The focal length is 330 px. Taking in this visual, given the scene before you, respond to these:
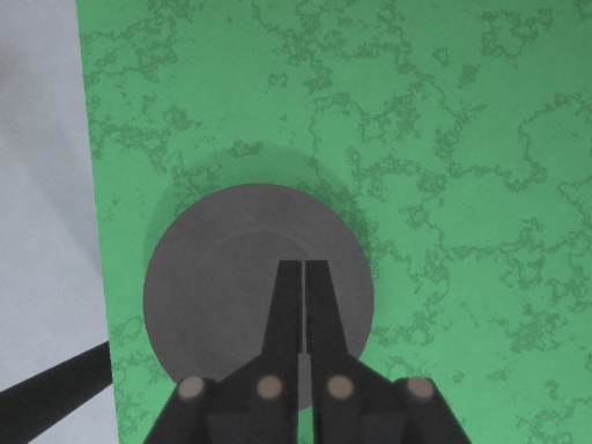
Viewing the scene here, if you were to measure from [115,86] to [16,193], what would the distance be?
0.919 meters

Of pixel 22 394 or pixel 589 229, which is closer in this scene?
pixel 589 229

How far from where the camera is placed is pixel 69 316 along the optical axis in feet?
3.288

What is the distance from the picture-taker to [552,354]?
363mm

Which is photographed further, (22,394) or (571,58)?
(22,394)

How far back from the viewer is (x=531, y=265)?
0.370m

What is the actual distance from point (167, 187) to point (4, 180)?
101.5 cm

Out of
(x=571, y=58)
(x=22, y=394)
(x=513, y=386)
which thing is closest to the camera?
(x=513, y=386)

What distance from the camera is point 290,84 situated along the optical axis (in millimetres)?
395

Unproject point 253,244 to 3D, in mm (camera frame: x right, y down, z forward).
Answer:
(-49, 26, 379)

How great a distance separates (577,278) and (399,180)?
225 millimetres

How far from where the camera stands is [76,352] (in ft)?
3.260

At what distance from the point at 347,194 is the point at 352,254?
71mm

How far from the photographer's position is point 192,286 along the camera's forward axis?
0.376 meters

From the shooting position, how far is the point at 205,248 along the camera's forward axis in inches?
14.86

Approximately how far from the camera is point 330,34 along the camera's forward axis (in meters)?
0.398

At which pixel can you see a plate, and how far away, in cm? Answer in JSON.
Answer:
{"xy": [236, 275], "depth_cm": 37.7}

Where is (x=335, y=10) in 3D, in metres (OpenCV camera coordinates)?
(0.049, -0.258, 0.400)
